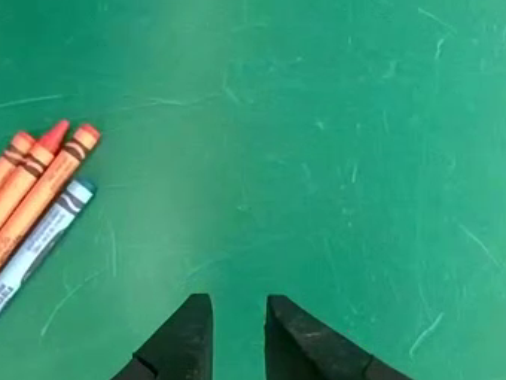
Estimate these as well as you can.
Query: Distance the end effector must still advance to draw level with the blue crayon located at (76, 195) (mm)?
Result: 87 mm.
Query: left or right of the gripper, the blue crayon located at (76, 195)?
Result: Left.
